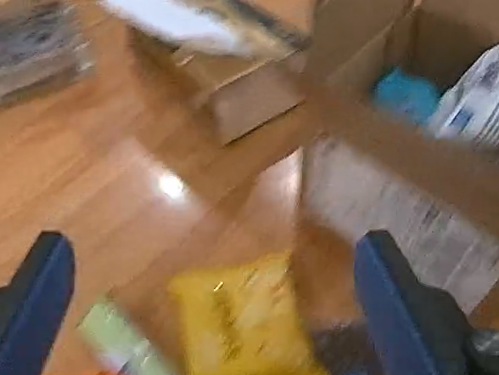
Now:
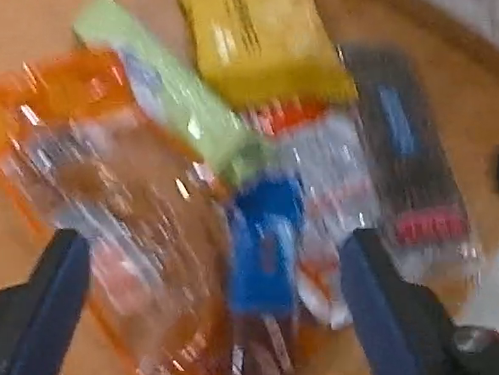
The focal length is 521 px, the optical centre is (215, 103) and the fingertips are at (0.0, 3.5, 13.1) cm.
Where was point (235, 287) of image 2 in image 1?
out of view
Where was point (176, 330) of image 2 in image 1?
out of view
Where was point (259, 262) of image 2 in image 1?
out of view
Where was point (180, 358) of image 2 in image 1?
out of view
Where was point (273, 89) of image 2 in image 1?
out of view
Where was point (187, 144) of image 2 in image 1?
out of view
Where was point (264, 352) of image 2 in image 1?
out of view
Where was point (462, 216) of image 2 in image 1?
out of view
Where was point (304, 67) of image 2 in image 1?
[280, 369]
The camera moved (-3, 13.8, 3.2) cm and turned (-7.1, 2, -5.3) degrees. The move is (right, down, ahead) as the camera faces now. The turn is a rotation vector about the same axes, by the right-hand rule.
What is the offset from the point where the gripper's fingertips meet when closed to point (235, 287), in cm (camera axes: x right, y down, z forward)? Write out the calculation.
In image 1: out of view, so can't triangulate
Depth by eye ≈ 17.4 cm
Right of the camera ≈ 0.7 cm
Down from the camera ≈ 6.4 cm
From the fingertips = (right, down, depth) − fingertips = (0.7, 6.4, 17.4) − (0.0, 3.5, 13.1) = (0.7, 2.9, 4.3) cm
Between the fingers? no
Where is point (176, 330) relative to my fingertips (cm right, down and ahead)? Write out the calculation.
In image 1: out of view, so can't triangulate
Depth by eye ≈ 18.0 cm
Right of the camera ≈ -1.5 cm
Down from the camera ≈ 8.4 cm
From the fingertips = (right, down, depth) − fingertips = (-1.5, 8.4, 18.0) − (0.0, 3.5, 13.1) = (-1.5, 4.9, 4.9) cm
Between the fingers? no
